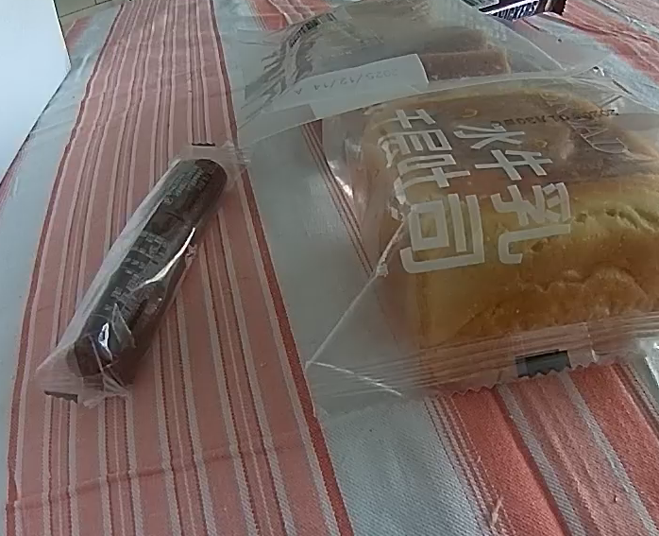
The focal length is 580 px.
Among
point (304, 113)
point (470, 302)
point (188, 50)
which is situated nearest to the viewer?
point (470, 302)

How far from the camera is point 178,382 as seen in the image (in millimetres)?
143

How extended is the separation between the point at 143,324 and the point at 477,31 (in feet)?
0.47

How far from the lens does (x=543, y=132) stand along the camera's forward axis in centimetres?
12.9

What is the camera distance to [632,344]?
11.9cm

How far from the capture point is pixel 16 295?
0.589 feet

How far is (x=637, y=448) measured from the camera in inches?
4.52

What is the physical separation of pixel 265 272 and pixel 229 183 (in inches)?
2.12

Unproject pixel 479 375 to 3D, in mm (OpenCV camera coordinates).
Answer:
(32, 22, 118)

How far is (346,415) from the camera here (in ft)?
0.43

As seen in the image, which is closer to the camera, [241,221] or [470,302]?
[470,302]

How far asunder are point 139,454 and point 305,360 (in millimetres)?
47

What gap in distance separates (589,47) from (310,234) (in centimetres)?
23.0

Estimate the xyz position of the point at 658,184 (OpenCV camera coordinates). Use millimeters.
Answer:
(72, -22, 115)

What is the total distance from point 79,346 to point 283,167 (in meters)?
0.10

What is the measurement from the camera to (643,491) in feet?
0.35

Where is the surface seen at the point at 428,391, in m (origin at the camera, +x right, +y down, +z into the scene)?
(0.023, 0.029, 0.133)

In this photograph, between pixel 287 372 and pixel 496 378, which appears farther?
pixel 287 372

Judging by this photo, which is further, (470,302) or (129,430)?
(129,430)

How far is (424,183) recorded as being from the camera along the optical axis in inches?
4.49

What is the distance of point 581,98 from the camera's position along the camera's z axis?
0.471 ft

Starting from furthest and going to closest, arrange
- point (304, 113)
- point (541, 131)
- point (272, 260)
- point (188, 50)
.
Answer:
point (188, 50)
point (272, 260)
point (304, 113)
point (541, 131)

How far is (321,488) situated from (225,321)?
0.06 metres
